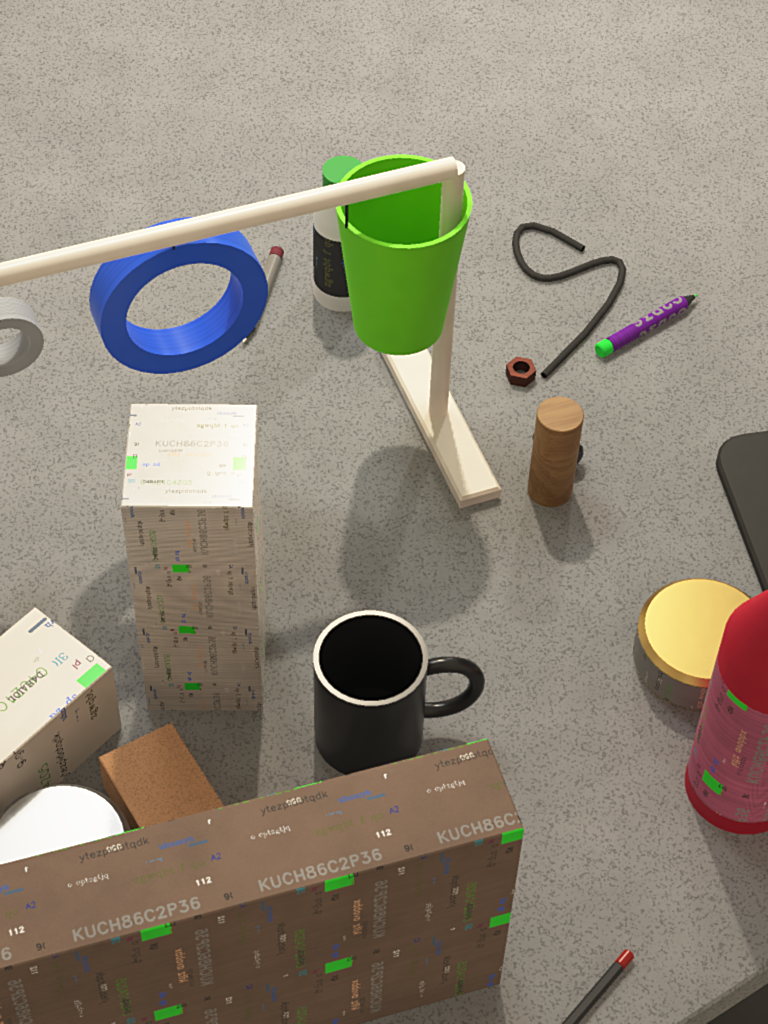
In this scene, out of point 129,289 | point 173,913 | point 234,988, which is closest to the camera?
point 173,913

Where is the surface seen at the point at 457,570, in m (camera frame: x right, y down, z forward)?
(0.049, 0.039, 1.302)

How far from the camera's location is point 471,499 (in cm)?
132.9

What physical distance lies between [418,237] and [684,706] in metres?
0.351

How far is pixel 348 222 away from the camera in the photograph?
1206 mm

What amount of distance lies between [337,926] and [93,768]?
0.262 meters

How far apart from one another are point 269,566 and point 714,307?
408 millimetres

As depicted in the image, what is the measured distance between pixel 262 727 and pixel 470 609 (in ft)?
0.533

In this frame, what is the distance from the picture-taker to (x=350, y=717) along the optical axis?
1149mm

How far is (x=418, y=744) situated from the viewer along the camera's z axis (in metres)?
1.205

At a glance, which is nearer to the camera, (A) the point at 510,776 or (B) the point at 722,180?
(A) the point at 510,776

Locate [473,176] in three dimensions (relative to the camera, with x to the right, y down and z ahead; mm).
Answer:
(71, -266, 1545)

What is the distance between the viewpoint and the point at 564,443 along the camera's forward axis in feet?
4.214

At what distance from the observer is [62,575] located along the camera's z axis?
129.2 centimetres

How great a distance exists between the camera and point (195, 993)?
100.7 cm

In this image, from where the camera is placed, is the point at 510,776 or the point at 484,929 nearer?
the point at 484,929

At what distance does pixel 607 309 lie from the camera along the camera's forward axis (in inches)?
57.14
